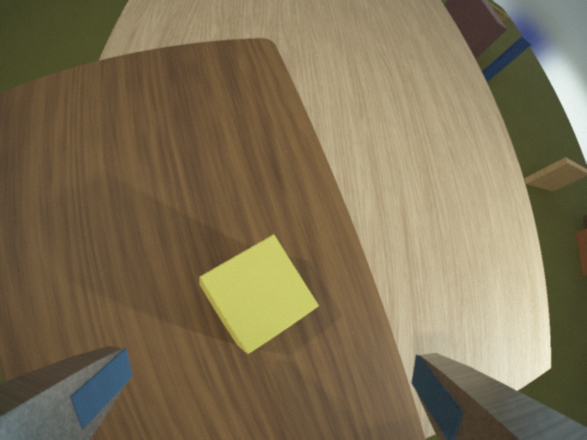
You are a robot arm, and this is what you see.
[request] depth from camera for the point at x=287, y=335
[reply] I'd estimate 235 millimeters.
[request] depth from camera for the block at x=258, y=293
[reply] I'd estimate 184 millimeters.
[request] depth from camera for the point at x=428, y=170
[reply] I'd estimate 340 millimeters.
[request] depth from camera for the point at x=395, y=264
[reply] I'd estimate 287 millimeters.
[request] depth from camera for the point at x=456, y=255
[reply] I'd estimate 316 millimeters.
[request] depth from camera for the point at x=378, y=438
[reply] I'd estimate 227 millimeters.
